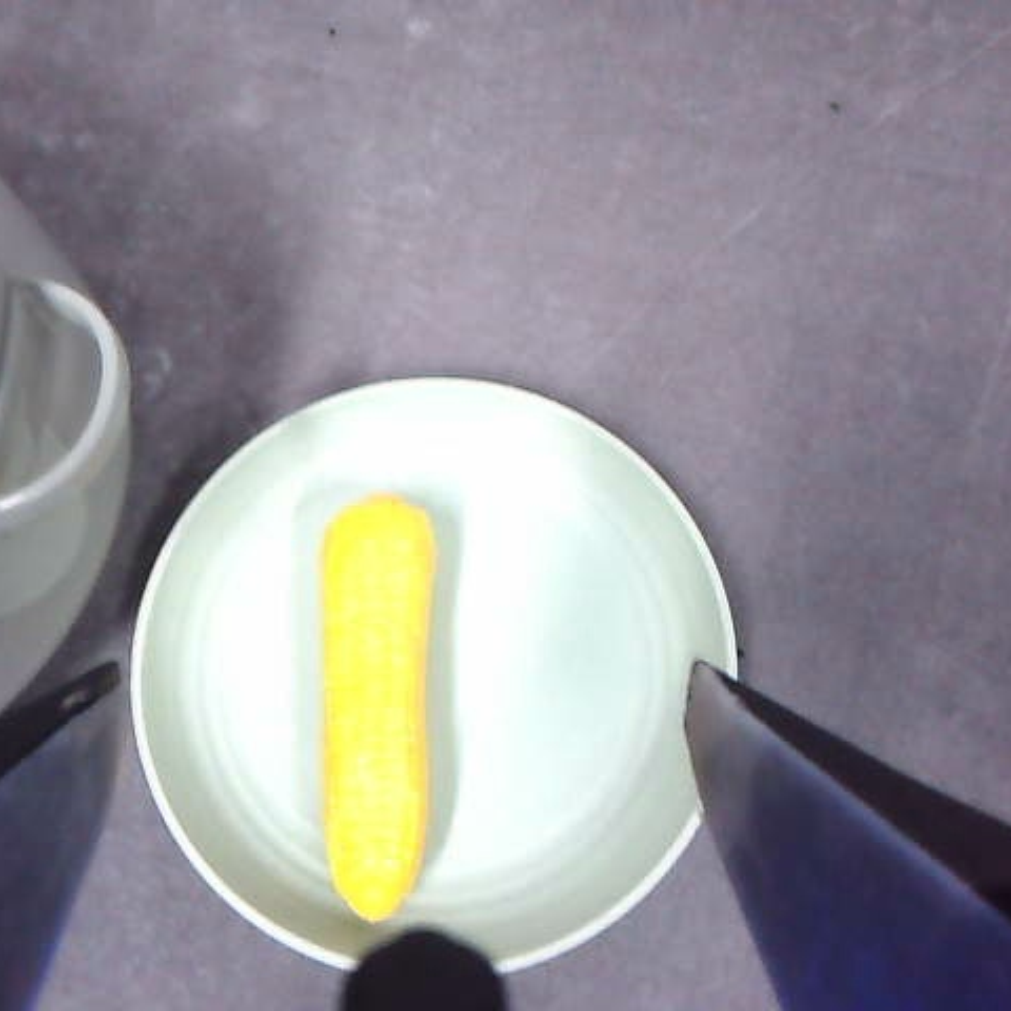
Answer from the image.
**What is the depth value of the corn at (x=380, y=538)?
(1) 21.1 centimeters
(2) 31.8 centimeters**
2

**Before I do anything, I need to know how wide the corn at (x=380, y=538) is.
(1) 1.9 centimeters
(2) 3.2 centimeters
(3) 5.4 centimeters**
2

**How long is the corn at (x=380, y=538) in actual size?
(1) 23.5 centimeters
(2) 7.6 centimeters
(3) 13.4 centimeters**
3

